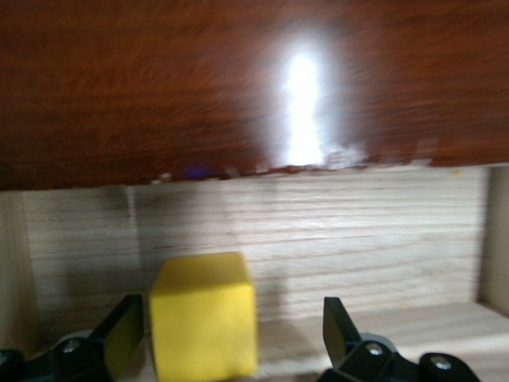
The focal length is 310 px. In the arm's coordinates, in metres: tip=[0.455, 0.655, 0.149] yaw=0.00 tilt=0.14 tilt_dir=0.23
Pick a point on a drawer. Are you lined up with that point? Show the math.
Drawer: at (358, 231)
Where the gripper would land: (236, 304)
Error right in the image ≈ 0.084 m
Error up in the image ≈ 0.029 m
Image right, in the arm's axes = (cos(yaw), sin(yaw)) = (cos(0.00), sin(0.00)) = (1.000, 0.000)
Image up, in the arm's axes = (-sin(yaw), cos(yaw)) = (0.000, 1.000)
Move = error right * image right + error up * image up = 0.084 * (1.000, 0.000) + 0.029 * (0.000, 1.000) = (0.084, 0.029) m
Target = tip + move = (0.455, 0.655) + (0.084, 0.029) = (0.539, 0.684) m
Distance to move = sqrt(0.084^2 + 0.029^2) = 0.089 m
Lined up (within 0.02 m)? 0.089 >= 0.02, so no
